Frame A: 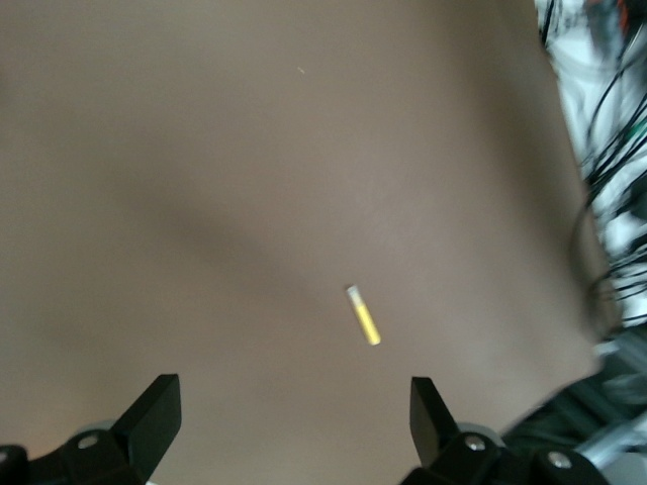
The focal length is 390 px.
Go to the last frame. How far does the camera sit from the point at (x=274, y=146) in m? It's roughly 0.485 m from the lens.
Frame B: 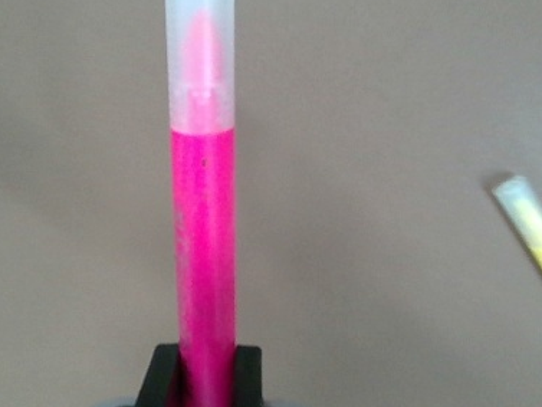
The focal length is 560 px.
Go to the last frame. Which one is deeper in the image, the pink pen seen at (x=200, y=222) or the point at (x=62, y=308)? It's the point at (x=62, y=308).
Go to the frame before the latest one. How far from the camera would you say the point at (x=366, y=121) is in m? About 0.507 m from the camera.
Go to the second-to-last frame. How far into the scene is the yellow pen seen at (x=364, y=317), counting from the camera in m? Maybe 0.656 m.
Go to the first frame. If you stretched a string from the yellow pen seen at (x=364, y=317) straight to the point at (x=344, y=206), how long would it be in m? About 0.208 m, straight-line.
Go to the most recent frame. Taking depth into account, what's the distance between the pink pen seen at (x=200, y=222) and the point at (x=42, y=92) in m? Around 0.169 m, point to point.
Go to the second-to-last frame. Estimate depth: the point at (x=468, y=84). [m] About 0.528 m.
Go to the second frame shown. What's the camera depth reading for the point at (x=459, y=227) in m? Approximately 0.287 m.
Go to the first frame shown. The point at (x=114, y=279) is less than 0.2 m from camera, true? no
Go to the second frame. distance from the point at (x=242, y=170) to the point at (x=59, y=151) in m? About 0.092 m apart.
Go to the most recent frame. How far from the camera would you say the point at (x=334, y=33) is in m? It's about 0.260 m away.
